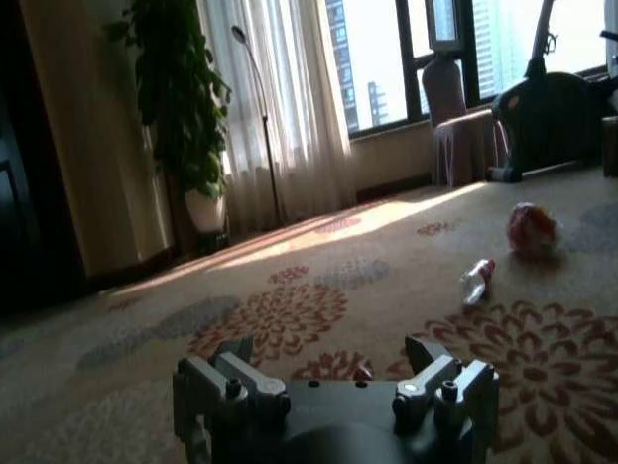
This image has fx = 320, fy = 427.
(1) Say the depth of point (268, 257). Tell me briefly.
Solution: Roughly 2.04m.
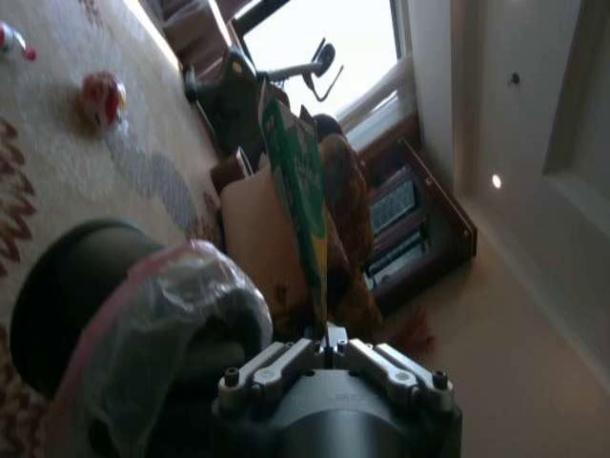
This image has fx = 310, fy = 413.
(2) Say the depth of point (186, 39). Tell me briefly.
Solution: Roughly 2.58m.
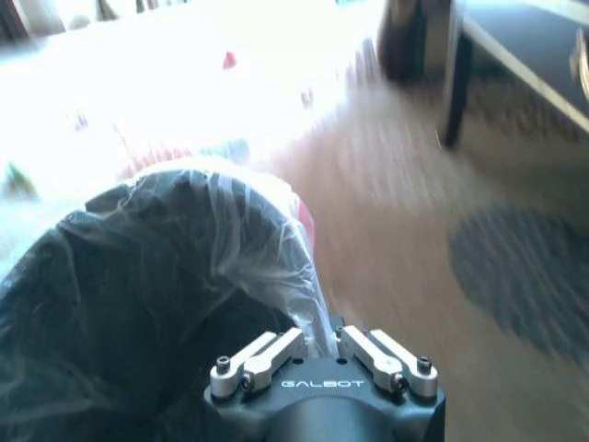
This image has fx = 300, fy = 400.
(3) Say the depth of point (216, 208). Tell me briefly.
Solution: Roughly 0.24m.
